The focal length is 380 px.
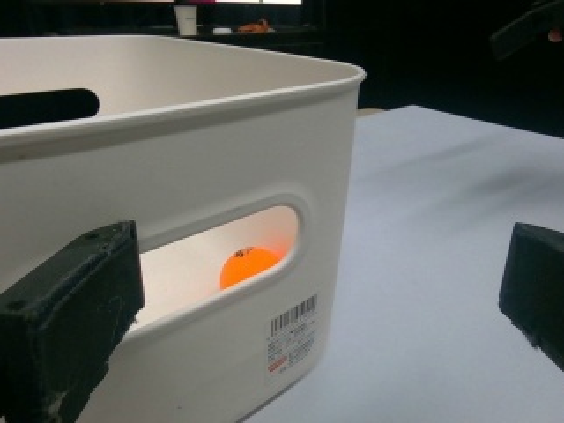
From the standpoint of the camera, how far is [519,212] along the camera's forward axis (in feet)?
1.184

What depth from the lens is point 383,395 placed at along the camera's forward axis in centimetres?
19.2

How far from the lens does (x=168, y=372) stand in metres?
0.133

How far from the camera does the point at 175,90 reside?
11.23 inches

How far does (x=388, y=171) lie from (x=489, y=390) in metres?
0.293

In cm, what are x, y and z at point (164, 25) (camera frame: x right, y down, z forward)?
(-40.9, -64.9, 133.6)

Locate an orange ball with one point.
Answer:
[251,265]

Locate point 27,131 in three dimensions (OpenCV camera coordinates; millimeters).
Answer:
(-51, -16, 77)

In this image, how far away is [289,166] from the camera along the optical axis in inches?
5.16

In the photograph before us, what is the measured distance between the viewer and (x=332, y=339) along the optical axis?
0.736 feet

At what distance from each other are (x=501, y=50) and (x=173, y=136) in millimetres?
381

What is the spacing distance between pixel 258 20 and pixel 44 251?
160.0 centimetres

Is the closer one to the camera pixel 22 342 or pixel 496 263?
pixel 22 342

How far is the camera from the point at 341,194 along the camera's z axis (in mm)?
159

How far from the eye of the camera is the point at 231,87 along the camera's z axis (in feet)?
0.751

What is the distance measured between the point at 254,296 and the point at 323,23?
56.28 inches

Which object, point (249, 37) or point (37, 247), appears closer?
point (37, 247)

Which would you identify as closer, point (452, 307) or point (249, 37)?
point (452, 307)
